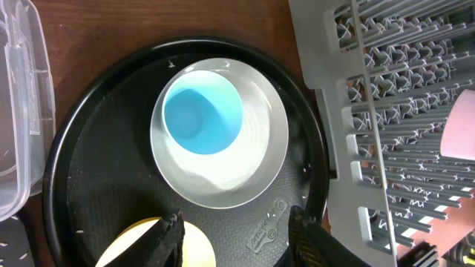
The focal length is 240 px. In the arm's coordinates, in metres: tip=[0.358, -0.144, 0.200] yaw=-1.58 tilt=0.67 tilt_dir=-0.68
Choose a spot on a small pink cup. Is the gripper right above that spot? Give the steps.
Small pink cup: at (457, 143)
Going straight down, the gripper lands at: (160, 171)
Error right in the image: about 0.313 m
Error up in the image: about 0.036 m
Image right, in the arm's axes = (cos(yaw), sin(yaw)) = (cos(-1.58), sin(-1.58)) = (-0.009, -1.000)
Image up, in the arm's axes = (-sin(yaw), cos(yaw)) = (1.000, -0.009)
Move = error right * image right + error up * image up = 0.313 * (-0.009, -1.000) + 0.036 * (1.000, -0.009) = (0.033, -0.313) m
New position = tip + move = (0.358, -0.144) + (0.033, -0.313) = (0.391, -0.457) m
Distance to move = sqrt(0.033^2 + (-0.313)^2) = 0.315 m
Lined up (within 0.02 m)? 0.315 >= 0.02, so no
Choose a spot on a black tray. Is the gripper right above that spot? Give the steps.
Black tray: at (106, 189)
Going straight down, the gripper lands at: (160, 171)
Error right in the image: about -0.053 m
Error up in the image: about -0.019 m
Image right, in the arm's axes = (cos(yaw), sin(yaw)) = (cos(-1.58), sin(-1.58)) = (-0.009, -1.000)
Image up, in the arm's axes = (-sin(yaw), cos(yaw)) = (1.000, -0.009)
Move = error right * image right + error up * image up = -0.053 * (-0.009, -1.000) + (-0.019) * (1.000, -0.009) = (-0.019, 0.053) m
New position = tip + move = (0.358, -0.144) + (-0.019, 0.053) = (0.339, -0.091) m
Distance to move = sqrt((-0.019)^2 + 0.053^2) = 0.056 m
Lined up (within 0.02 m)? 0.056 >= 0.02, so no
